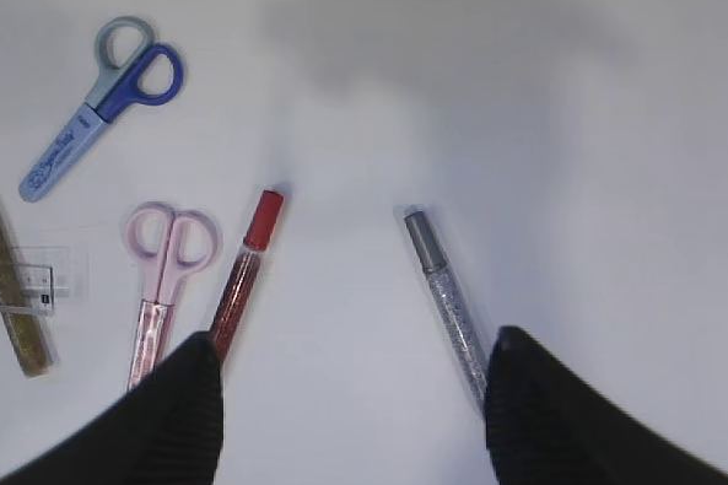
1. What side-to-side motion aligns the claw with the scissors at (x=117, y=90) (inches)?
Roughly 4.9 inches to the left for the scissors at (x=117, y=90).
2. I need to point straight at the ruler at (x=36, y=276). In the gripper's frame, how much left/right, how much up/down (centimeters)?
In gripper coordinates, pointing the fingers straight at the ruler at (x=36, y=276) calls for a shift of 18.3 centimeters to the left and 10.7 centimeters down.
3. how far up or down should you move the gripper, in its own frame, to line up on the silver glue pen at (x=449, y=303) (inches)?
The gripper's vertical error to the silver glue pen at (x=449, y=303), expressed in its own frame, is 4.0 inches down.
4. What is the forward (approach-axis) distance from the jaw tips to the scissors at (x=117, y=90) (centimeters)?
Estimated 24.2 centimeters.
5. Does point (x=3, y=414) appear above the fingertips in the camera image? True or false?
False.
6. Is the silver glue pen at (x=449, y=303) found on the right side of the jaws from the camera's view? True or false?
true
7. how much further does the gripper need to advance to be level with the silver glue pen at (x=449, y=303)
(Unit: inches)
Looks like 6.9 inches.
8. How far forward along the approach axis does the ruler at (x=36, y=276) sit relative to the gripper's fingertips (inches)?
8.7 inches from the fingertips.
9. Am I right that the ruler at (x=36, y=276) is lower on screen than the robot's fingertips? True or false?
False.
